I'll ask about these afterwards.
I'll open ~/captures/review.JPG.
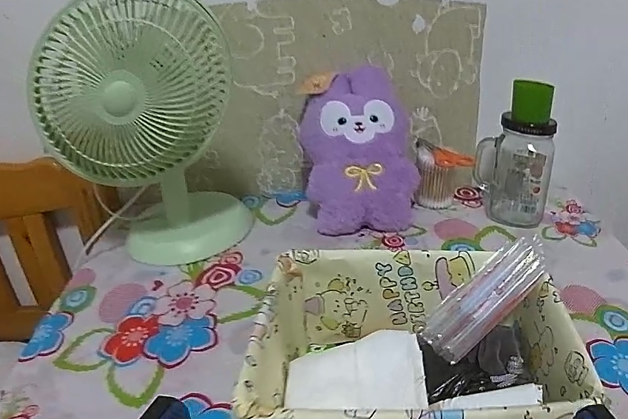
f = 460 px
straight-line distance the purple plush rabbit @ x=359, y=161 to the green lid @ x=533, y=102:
22 cm
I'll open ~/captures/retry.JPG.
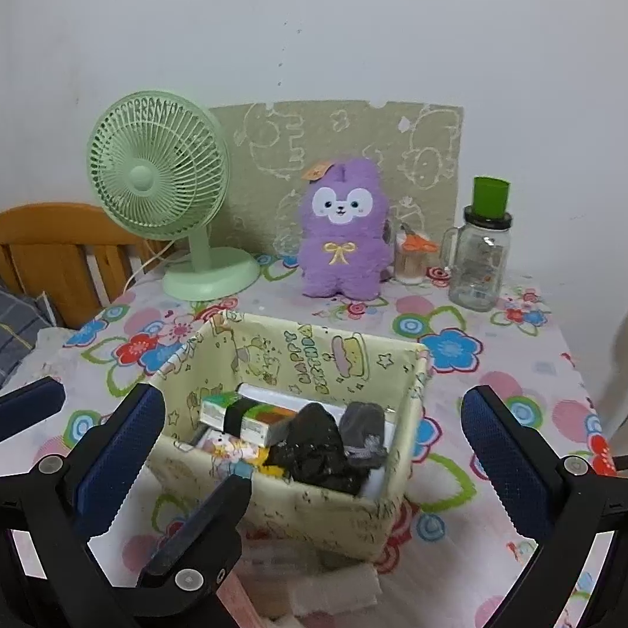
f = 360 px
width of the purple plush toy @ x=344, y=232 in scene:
12 cm
